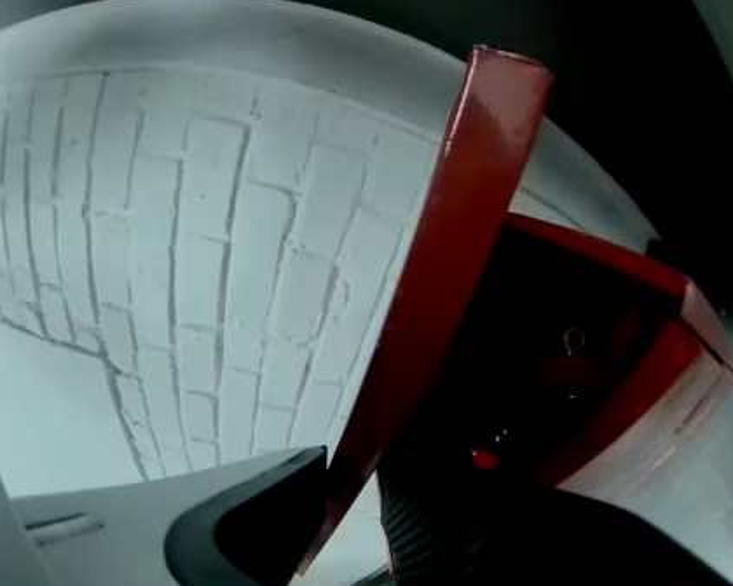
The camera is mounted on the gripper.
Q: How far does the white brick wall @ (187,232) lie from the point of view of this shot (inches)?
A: 10.2 inches.
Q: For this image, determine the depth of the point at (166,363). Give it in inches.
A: 12.5 inches.
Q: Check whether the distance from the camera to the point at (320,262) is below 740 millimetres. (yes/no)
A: Yes.
